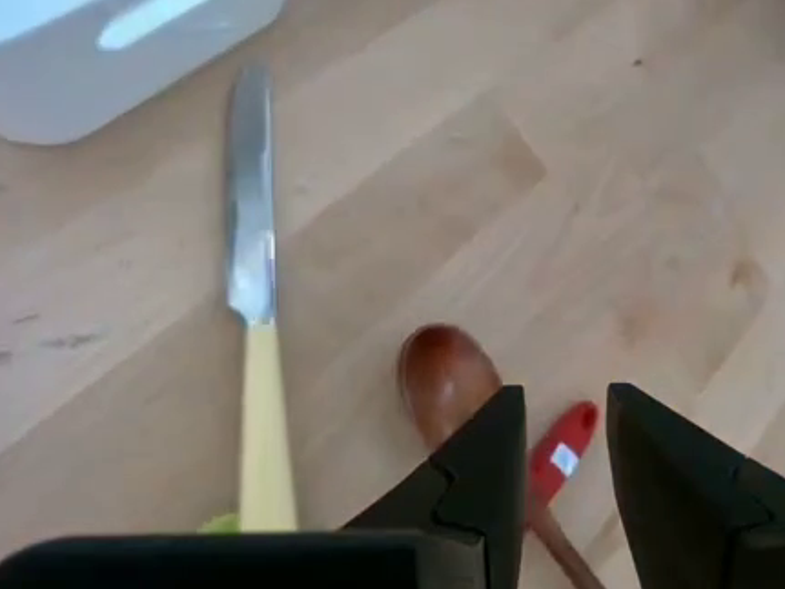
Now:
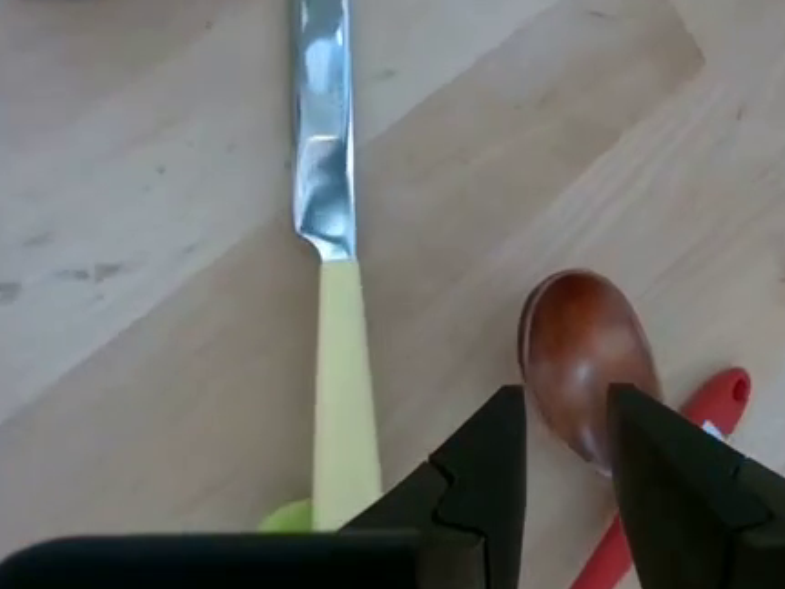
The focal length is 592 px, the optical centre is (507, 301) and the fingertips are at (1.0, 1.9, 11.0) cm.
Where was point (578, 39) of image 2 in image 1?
[445, 157]
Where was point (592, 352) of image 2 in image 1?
[454, 388]
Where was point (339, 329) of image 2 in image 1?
[261, 379]
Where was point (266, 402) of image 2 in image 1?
[202, 438]
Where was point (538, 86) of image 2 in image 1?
[416, 193]
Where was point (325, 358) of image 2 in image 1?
[249, 398]
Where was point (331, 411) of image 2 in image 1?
[255, 443]
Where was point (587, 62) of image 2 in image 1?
[453, 174]
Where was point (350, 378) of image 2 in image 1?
[270, 417]
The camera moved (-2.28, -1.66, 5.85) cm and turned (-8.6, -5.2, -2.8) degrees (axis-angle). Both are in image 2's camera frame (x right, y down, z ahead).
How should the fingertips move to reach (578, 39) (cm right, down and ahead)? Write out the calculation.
Same point in image 1: (445, 157)
Lens distortion: small
With the camera's turn undone = (445, 157) rotated by (8.6, 5.2, 2.8) degrees = (507, 58)
Shift in x = 507 - 578 = -71 px
Pixels from centre = 507 - 507 = 0 px
Depth = (focal length * move right - pixels from centre * move ahead) / shift = (592 * (-2.28) - 0 * 5.85) / (-71) = (-1349.76 - 0) / (-71) = -1349.76 / (-71) = 19.0 cm
Right of the camera = (x - centre x) * depth / focal length = (578 - 507) * 19.0 / 592 = 2.3 cm
Down from the camera = (y - centre y) * depth / focal length = (39 - 301) * 19.0 / 592 = -8.4 cm
Offset = (right, down, depth) - fingertips = (2.3, -8.4, 19.0) - (1.0, 1.9, 11.0) = (1.3, -10.3, 8.0) cm
Between the fingers? no
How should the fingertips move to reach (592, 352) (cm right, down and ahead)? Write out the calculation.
Same point in image 1: (454, 388)
Lens distortion: small
With the camera's turn undone = (454, 388) rotated by (8.6, 5.2, 2.8) degrees = (506, 297)
Shift in x = 506 - 592 = -86 px
Pixels from centre = 506 - 507 = -1 px
Depth = (focal length * move right - pixels from centre * move ahead) / shift = (592 * (-2.28) - (-1) * 5.85) / (-86) = (-1349.76 - (-5.85)) / (-86) = -1343.91 / (-86) = 15.6 cm
Right of the camera = (x - centre x) * depth / focal length = (592 - 507) * 15.6 / 592 = 2.2 cm
Down from the camera = (y - centre y) * depth / focal length = (352 - 301) * 15.6 / 592 = 1.3 cm
Offset = (right, down, depth) - fingertips = (2.2, 1.3, 15.6) - (1.0, 1.9, 11.0) = (1.2, -0.6, 4.6) cm
Between the fingers? no
